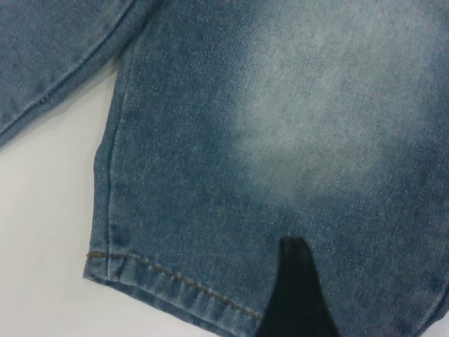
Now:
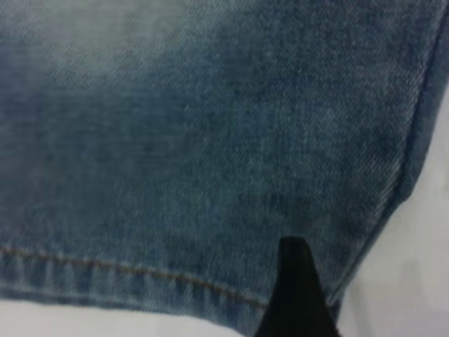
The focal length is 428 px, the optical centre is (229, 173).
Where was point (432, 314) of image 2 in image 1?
out of view
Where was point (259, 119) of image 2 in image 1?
[363, 250]
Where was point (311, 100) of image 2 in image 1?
[395, 250]
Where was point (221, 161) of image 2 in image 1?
[332, 266]
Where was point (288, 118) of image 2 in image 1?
[380, 255]
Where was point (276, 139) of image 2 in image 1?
[369, 264]
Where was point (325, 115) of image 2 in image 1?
[402, 261]
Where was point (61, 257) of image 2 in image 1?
[210, 291]
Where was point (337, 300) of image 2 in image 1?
out of view
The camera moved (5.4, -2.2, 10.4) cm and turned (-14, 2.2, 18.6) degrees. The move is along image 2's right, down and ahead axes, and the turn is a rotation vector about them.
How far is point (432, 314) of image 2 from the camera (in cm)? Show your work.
Match in image 1: out of view, so can't triangulate
Depth by eye: about 15.9 cm
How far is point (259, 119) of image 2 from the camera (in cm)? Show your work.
Match in image 1: (363, 250)
Lens distortion: small
With the camera's turn undone = (363, 250) rotated by (14, -2.2, -18.6) degrees = (346, 103)
Shift in x = 346 - 259 = 87 px
Pixels from centre = 346 - 229 = 117 px
Depth = (focal length * move right - pixels from centre * move ahead) / shift = (428 * 5.4 - 117 * 10.4) / 87 = (2311.2 - 1216.8) / 87 = 1094.4 / 87 = 12.6 cm
